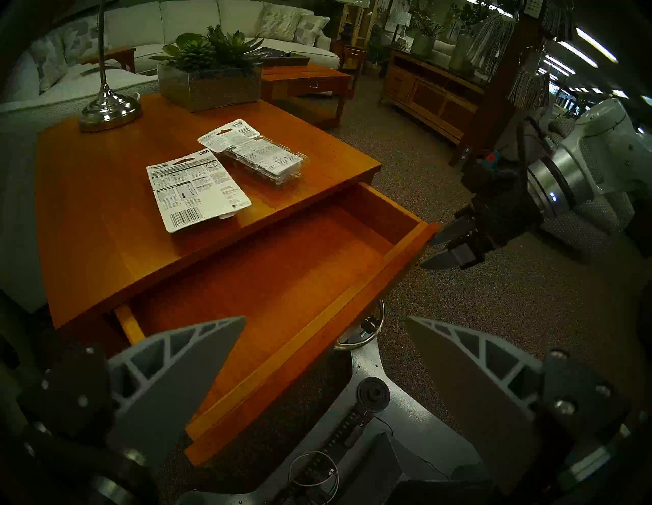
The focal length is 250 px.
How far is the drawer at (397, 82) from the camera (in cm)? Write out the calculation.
Actual size ≈ 35.0 cm
Edge pixels: (392, 97), (402, 70)
Size in pixels = sqrt((402 - 392)^2 + (97 - 70)^2) = 29 px
Distance from the camera = focal length * actual size / size in pixels = 250 * 35.0 / 29 = 301.7 cm
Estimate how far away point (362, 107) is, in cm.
284.9
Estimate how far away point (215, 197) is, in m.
0.291
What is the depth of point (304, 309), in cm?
36.1
